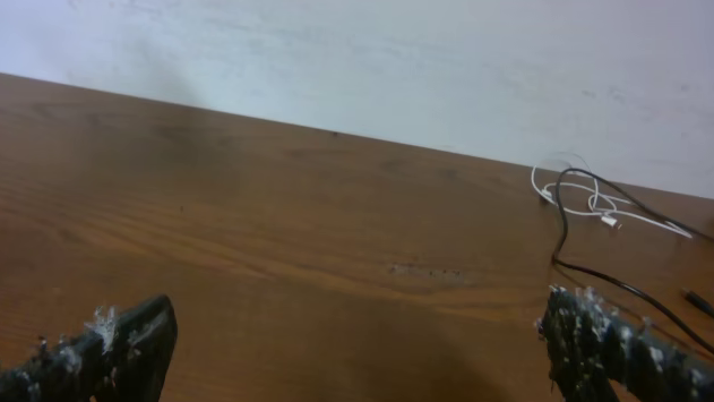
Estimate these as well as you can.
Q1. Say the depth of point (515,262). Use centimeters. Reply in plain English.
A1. 39.4 cm from the camera.

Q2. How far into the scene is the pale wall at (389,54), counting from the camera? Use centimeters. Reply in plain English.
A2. Roughly 54.7 cm from the viewpoint.

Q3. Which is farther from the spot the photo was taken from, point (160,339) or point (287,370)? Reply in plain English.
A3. Point (287,370), by depth.

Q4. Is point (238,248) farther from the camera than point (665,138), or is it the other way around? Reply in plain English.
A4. Probably point (665,138).

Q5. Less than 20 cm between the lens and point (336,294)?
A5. no

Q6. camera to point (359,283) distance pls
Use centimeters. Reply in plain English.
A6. Maybe 33.6 cm.

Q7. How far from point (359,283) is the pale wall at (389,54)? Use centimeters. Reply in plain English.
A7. Looks like 36.4 cm.

